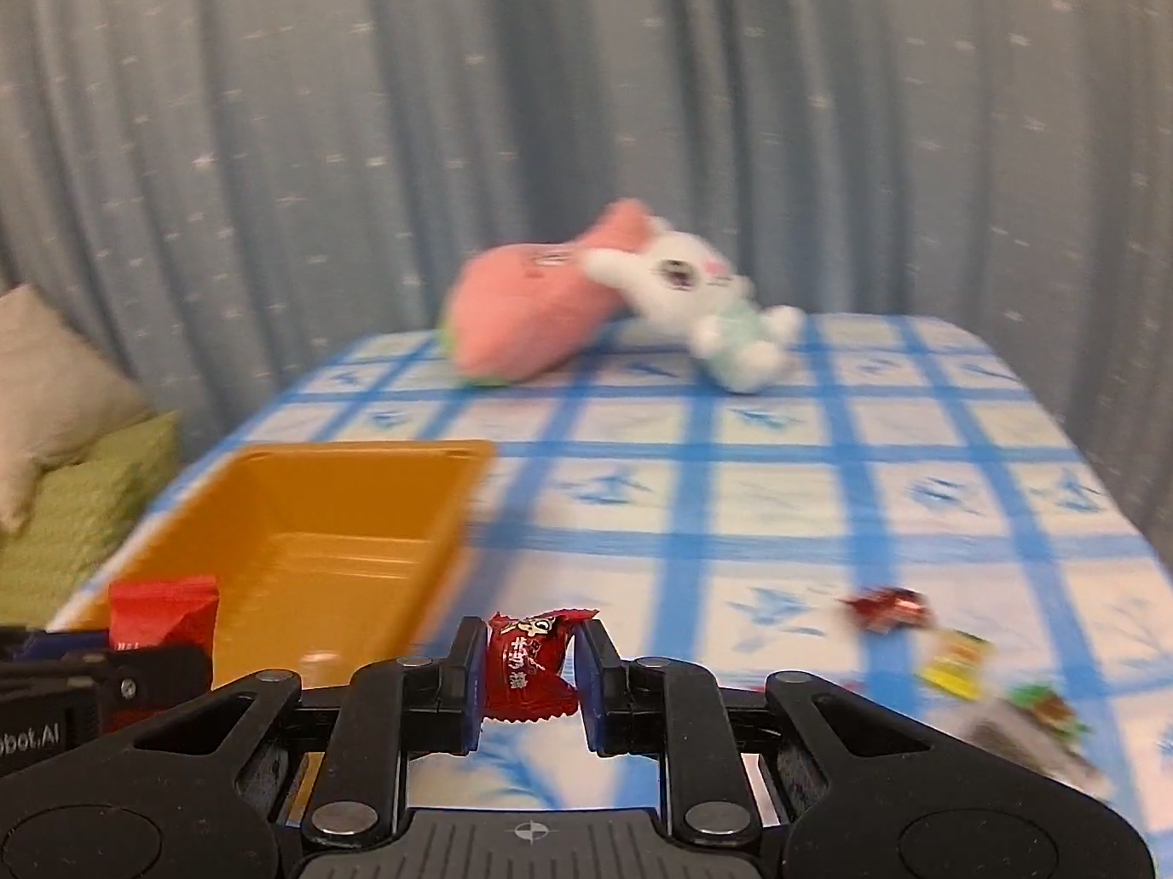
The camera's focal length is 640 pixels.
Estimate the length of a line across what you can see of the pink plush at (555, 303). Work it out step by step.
True span ≈ 11.5 cm
Edges: (533, 244), (574, 352)
Span in pixels = √((574 - 533)² + (352 - 244)²) = 116 px
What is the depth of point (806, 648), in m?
0.301
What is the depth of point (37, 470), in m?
0.866
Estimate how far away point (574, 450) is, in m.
0.507
